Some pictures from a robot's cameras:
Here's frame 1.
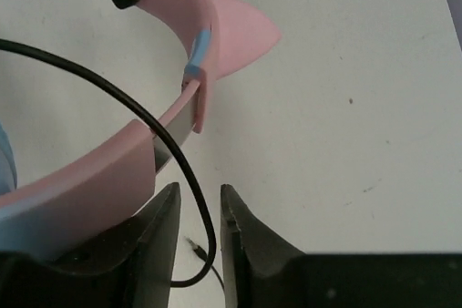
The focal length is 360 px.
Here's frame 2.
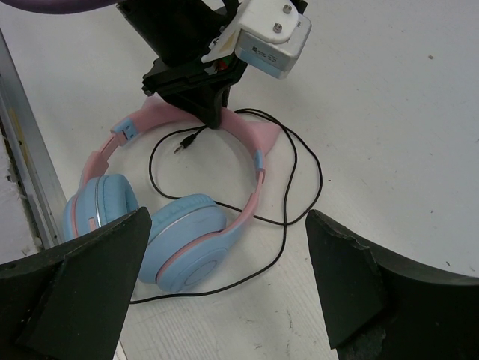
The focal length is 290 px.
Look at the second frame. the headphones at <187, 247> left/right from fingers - left by 3 centimeters
